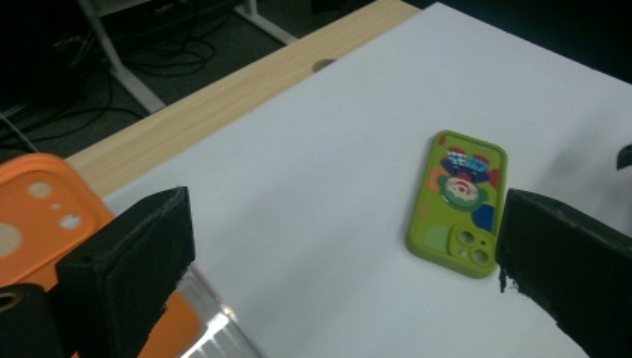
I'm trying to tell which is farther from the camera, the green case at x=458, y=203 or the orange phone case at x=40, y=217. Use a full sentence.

Of the green case at x=458, y=203 and the orange phone case at x=40, y=217, the camera is farther from the green case.

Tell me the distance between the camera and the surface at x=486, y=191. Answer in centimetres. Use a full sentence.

The camera sees the surface at x=486, y=191 at a depth of 30.2 cm.

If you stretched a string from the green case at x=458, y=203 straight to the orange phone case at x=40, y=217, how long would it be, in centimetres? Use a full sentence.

The green case at x=458, y=203 and the orange phone case at x=40, y=217 sit about 29.6 cm from each other.

